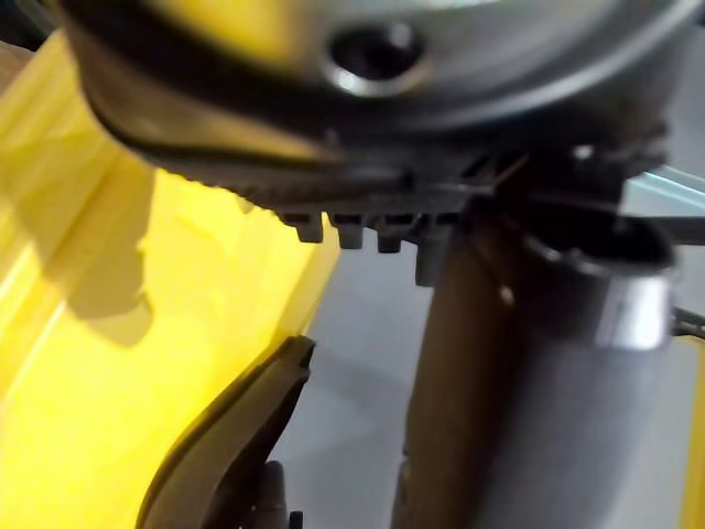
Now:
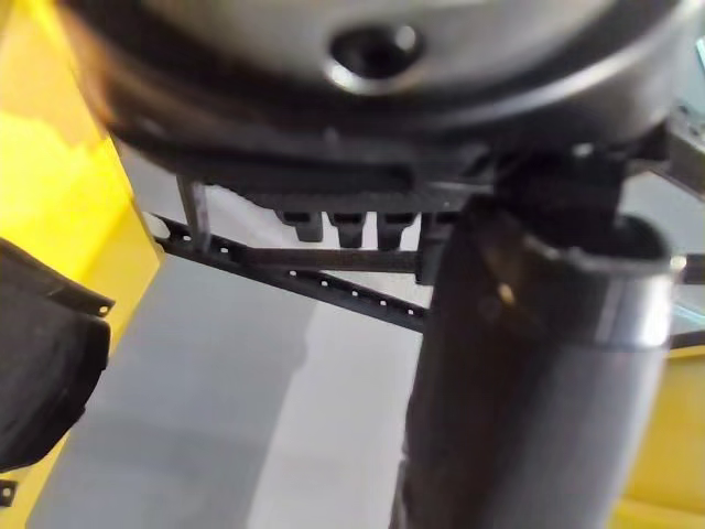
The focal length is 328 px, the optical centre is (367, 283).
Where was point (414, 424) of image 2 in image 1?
on the gripper
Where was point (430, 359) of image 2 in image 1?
on the gripper
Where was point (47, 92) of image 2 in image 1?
hidden
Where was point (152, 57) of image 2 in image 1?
on the gripper
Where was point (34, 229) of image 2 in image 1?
hidden
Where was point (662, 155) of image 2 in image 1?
on the gripper
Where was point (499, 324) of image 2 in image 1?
on the gripper
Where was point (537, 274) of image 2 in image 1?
on the gripper
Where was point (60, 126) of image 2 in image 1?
hidden
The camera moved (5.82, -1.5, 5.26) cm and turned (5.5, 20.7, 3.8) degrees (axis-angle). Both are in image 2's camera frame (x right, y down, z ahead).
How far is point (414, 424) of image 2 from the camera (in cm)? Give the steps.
Same point in image 1: it moves with the camera, so can't triangulate
Depth by eye ≈ 6.6 cm
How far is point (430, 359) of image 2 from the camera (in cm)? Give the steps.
Same point in image 1: it moves with the camera, so can't triangulate
Depth by eye ≈ 6.3 cm
